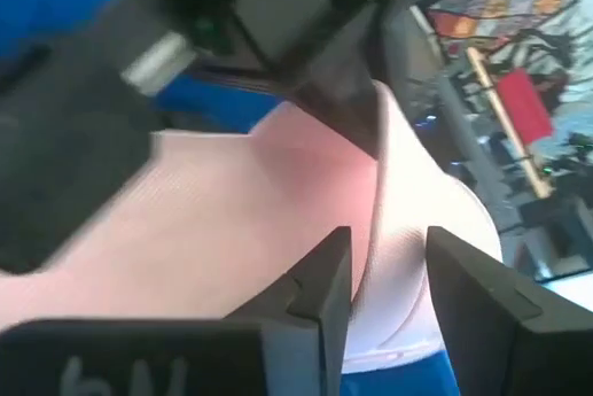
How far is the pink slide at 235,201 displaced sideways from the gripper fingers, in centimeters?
6.4 cm to the left

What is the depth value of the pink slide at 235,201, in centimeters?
17.8 cm

